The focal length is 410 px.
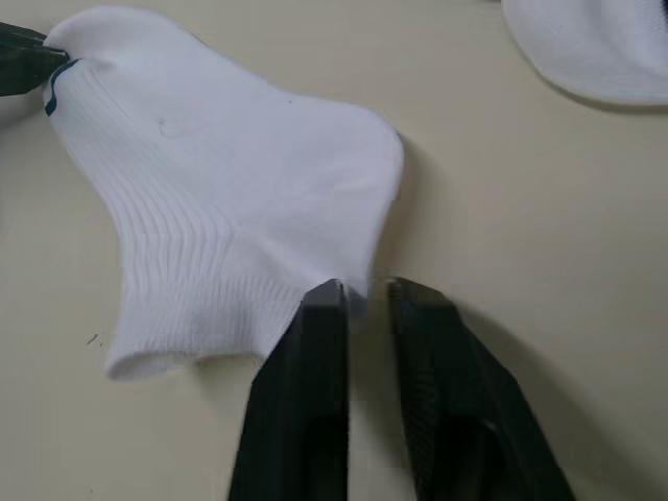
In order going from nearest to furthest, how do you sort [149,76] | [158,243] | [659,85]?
[659,85] < [158,243] < [149,76]

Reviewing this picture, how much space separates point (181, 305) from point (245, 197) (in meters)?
0.038

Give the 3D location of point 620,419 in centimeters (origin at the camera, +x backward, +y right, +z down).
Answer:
(-8.1, 5.7, 3.4)

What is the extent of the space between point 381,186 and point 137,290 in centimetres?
8.1

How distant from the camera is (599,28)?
107 millimetres

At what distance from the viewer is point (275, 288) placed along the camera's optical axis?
4.31 inches

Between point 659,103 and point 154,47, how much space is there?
0.188 m

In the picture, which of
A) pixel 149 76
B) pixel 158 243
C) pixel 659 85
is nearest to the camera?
pixel 659 85

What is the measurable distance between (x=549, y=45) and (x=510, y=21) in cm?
1.5

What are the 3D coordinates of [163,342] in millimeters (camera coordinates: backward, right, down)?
(-111, -47, 26)

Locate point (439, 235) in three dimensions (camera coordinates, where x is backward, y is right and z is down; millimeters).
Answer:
(-104, 27, -3)

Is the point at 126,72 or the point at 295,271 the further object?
the point at 126,72

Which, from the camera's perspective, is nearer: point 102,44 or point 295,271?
point 295,271

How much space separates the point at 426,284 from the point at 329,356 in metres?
0.041

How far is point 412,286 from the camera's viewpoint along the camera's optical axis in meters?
0.096

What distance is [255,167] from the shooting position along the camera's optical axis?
134 millimetres

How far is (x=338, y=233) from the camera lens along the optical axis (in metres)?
0.111

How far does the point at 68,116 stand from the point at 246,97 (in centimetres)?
9.6

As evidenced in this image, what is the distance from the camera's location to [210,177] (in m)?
0.139

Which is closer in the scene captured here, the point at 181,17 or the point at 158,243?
the point at 158,243

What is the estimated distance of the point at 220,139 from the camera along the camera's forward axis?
0.146 meters

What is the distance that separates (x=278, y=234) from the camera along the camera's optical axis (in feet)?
0.383

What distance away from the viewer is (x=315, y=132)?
0.128 metres
